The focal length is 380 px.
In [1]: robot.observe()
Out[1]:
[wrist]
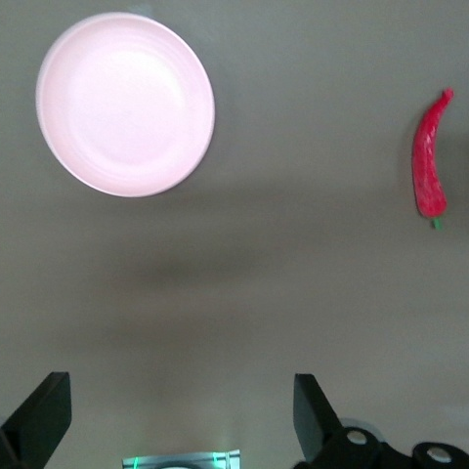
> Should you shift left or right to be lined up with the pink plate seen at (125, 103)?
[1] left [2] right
[1] left
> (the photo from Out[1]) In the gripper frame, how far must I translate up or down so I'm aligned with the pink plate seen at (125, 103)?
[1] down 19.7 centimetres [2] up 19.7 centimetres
[2] up 19.7 centimetres
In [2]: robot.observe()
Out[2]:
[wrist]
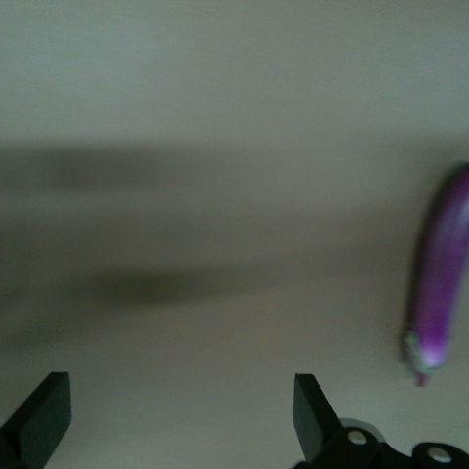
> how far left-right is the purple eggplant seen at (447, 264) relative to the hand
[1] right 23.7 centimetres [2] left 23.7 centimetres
[1] right 23.7 centimetres
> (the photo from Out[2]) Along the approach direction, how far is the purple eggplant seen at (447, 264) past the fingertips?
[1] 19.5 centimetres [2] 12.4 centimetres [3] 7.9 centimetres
[1] 19.5 centimetres
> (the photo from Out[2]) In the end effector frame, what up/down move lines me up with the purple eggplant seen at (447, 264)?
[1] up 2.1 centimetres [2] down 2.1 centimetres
[1] up 2.1 centimetres
